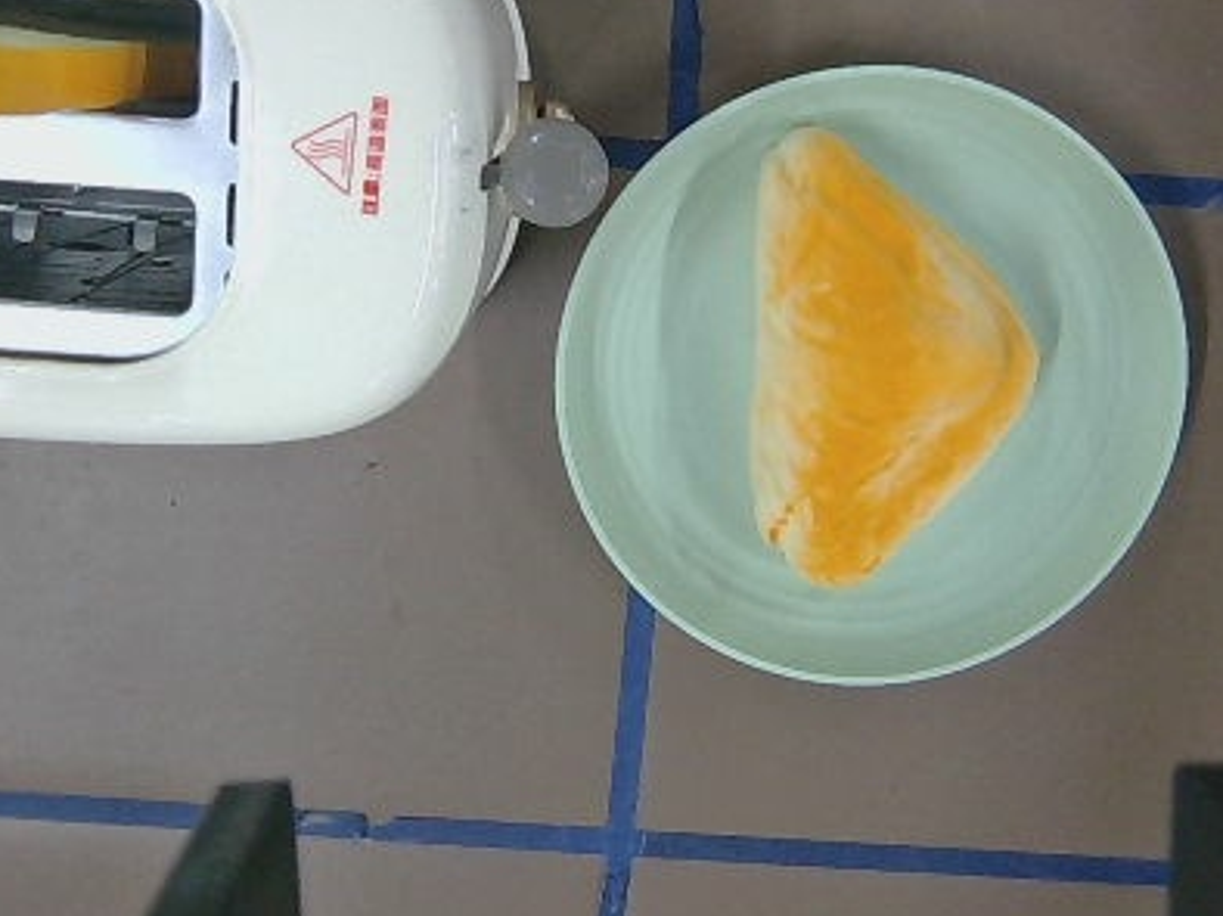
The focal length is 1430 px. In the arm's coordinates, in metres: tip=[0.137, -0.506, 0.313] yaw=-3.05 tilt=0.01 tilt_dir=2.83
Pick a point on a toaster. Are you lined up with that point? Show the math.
Toaster: at (26, 346)
Going straight down, the gripper lands at: (648, 369)
Offset right in the image ≈ -0.141 m
Offset up in the image ≈ 0.031 m
Image right, in the arm's axes = (cos(yaw), sin(yaw)) = (cos(-3.05), sin(-3.05)) = (-0.996, -0.091)
Image up, in the arm's axes = (-sin(yaw), cos(yaw)) = (0.091, -0.996)
Move = offset right × image right + offset up × image up = -0.141 × (-0.996, -0.091) + 0.031 × (0.091, -0.996) = (0.143, -0.018) m
New position = tip + move = (0.137, -0.506) + (0.143, -0.018) = (0.280, -0.524) m
Distance to move = √(0.143² + (-0.018)²) = 0.144 m
Lined up (within 0.02 m)? 0.144 ≥ 0.02, so no
